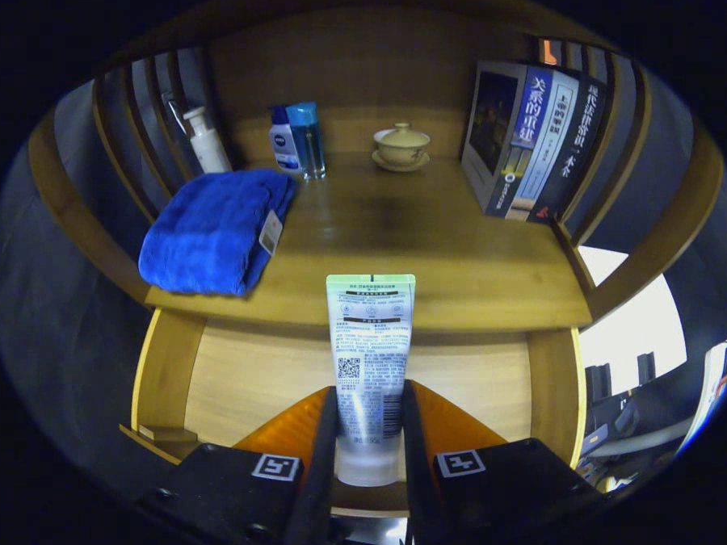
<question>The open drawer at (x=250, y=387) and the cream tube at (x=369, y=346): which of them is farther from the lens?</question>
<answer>open drawer</answer>
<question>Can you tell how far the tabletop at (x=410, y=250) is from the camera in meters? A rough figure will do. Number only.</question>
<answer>0.28</answer>
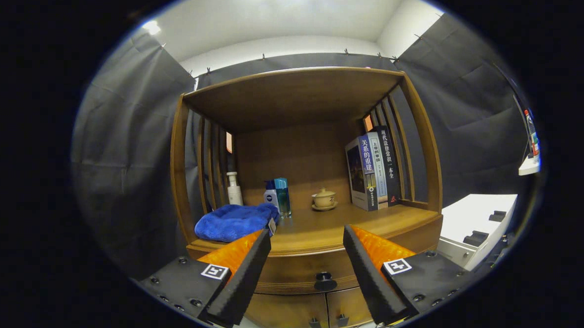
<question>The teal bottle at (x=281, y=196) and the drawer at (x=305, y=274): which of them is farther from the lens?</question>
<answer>teal bottle</answer>
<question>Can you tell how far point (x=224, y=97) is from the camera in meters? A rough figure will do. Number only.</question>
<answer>0.34</answer>
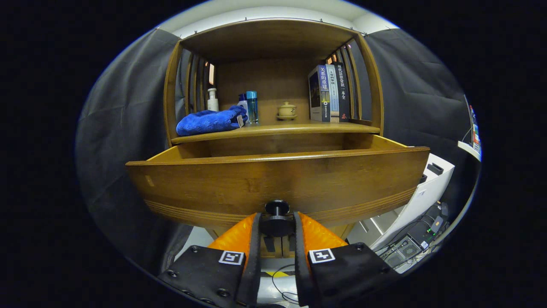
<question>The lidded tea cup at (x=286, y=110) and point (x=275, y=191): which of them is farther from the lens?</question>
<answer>lidded tea cup at (x=286, y=110)</answer>
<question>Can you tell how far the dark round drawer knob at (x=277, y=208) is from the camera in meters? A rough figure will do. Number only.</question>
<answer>0.14</answer>
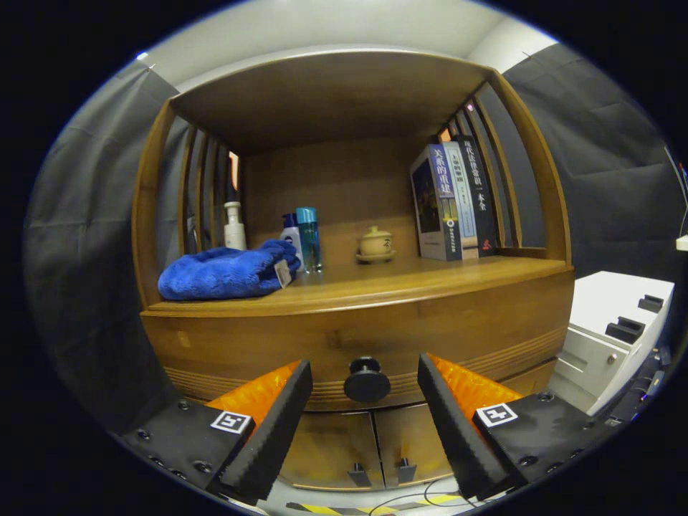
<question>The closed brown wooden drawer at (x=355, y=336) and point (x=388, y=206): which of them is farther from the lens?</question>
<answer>point (x=388, y=206)</answer>
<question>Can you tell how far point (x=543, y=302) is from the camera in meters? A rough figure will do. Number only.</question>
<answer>0.20</answer>
